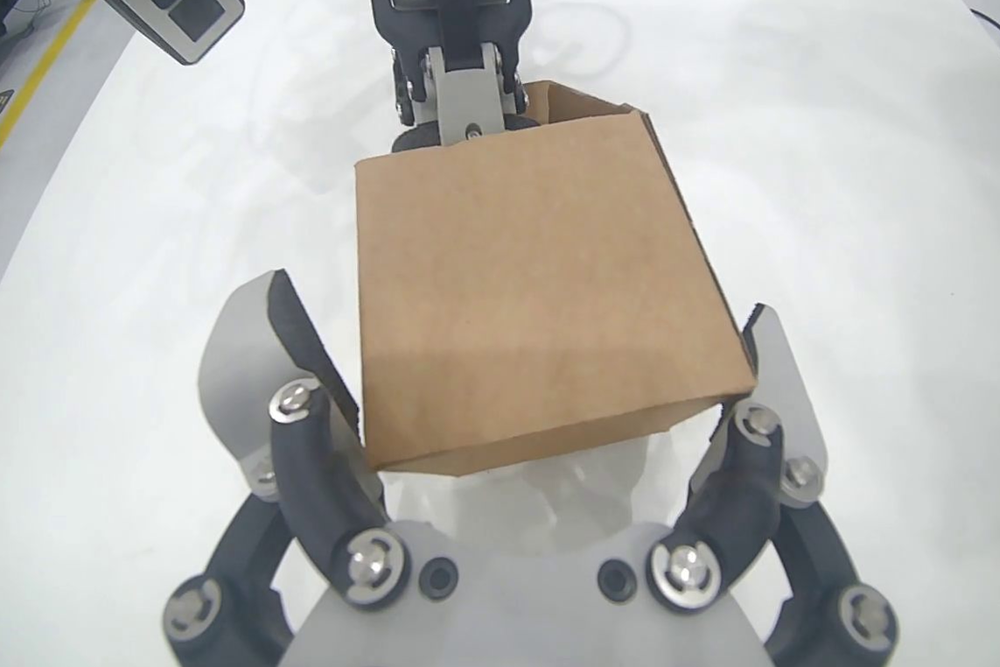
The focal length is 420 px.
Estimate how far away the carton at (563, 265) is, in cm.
10.1
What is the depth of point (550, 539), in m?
0.142
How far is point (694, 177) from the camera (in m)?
0.205
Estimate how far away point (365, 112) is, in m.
0.235
